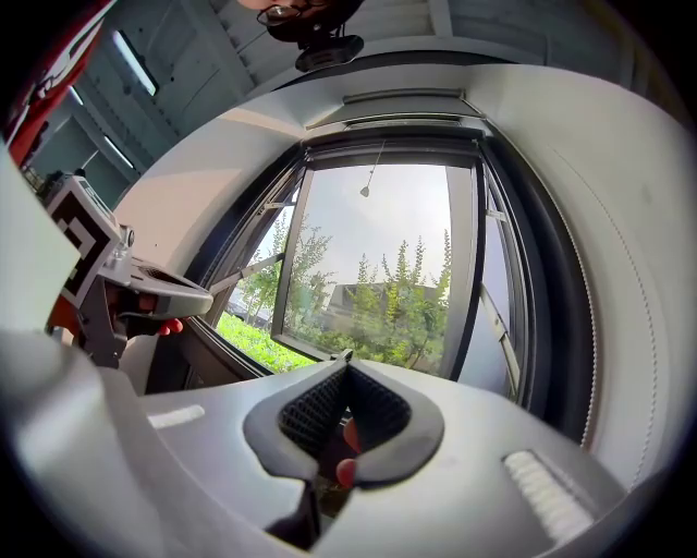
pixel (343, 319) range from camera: 0.568 m
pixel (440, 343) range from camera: 0.448 m
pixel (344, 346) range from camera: 0.560 m
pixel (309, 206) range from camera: 0.646 m
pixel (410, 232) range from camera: 0.509 m
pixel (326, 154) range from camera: 0.577 m
